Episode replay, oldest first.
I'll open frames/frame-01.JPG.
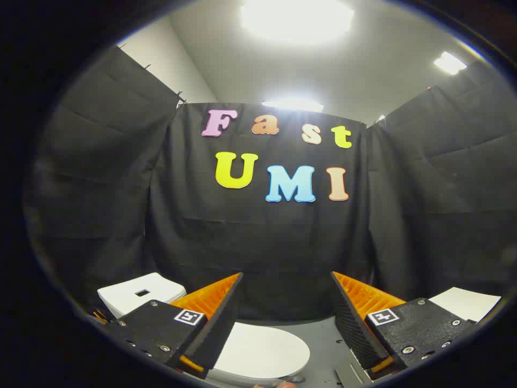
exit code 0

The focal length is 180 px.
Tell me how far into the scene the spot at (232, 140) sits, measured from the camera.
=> It's 1.39 m away.
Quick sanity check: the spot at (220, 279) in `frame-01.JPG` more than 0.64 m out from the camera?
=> yes
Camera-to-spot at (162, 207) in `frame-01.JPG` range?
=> I'd say 1.18 m.
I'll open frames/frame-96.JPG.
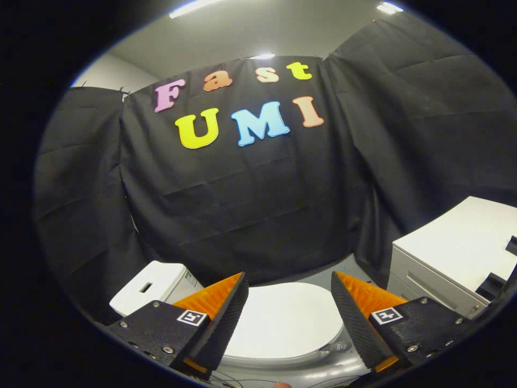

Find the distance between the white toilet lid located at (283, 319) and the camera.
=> 0.36 m, roughly.
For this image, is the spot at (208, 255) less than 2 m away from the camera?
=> yes
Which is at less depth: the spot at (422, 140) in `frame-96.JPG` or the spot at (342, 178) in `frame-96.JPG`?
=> That's the spot at (422, 140) in `frame-96.JPG`.
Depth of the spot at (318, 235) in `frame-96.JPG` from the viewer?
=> That's 1.17 m.
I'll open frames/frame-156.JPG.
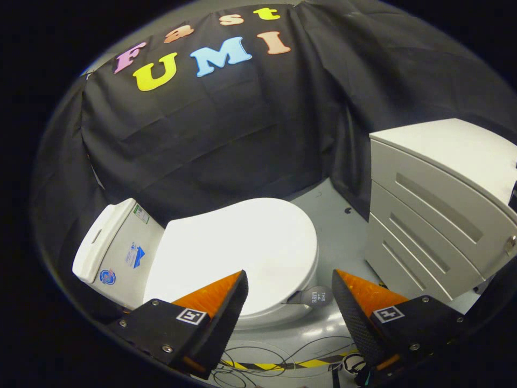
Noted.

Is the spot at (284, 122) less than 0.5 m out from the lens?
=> no
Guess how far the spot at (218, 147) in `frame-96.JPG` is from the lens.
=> 1.13 m or so.
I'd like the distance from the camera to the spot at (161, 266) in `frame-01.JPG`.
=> Depth: 1.08 m.
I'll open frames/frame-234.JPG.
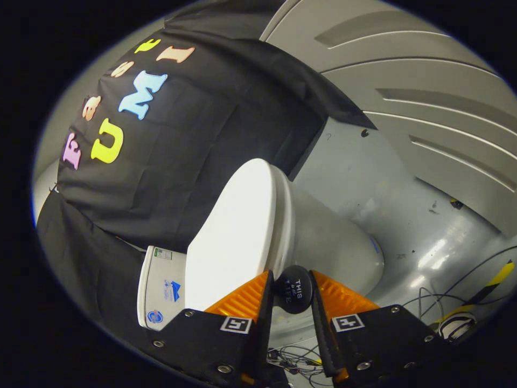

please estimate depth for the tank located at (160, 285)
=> It's 0.37 m away.
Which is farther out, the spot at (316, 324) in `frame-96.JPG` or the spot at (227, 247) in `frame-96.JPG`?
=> The farther one is the spot at (227, 247) in `frame-96.JPG`.
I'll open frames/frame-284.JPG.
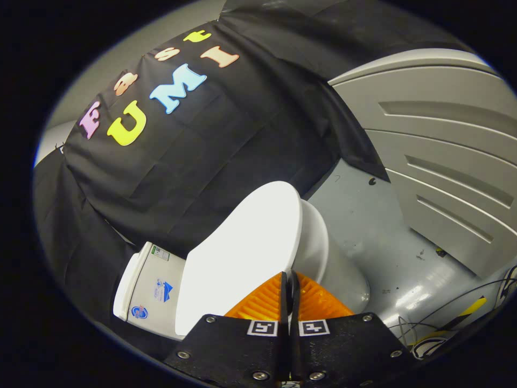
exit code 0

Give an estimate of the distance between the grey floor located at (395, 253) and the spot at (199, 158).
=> Around 1.13 m.
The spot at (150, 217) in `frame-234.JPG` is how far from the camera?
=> Roughly 1.06 m from the viewpoint.
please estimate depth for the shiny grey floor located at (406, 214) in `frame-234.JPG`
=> 0.40 m, roughly.
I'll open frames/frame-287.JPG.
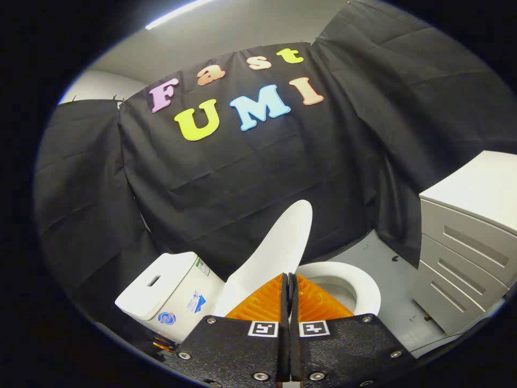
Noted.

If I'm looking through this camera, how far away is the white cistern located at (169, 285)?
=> It's about 0.35 m away.
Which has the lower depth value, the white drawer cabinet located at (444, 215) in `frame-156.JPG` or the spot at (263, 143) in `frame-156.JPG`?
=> The closer one is the white drawer cabinet located at (444, 215) in `frame-156.JPG`.
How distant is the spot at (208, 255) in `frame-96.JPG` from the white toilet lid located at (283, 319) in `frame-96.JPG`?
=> Around 0.91 m.
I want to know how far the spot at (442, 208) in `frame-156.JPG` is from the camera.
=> 0.16 m from the camera.
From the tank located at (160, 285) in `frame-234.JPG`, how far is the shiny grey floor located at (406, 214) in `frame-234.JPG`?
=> About 0.78 m apart.
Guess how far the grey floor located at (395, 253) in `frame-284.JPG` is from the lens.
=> Close to 0.45 m.
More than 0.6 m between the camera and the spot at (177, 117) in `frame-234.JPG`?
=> yes
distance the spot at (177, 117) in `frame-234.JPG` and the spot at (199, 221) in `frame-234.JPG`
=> About 0.77 m, straight-line.
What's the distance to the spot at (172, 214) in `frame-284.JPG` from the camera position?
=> About 1.07 m from the camera.
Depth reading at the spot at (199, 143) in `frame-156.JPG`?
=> I'd estimate 0.99 m.
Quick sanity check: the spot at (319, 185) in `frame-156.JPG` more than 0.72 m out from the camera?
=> yes
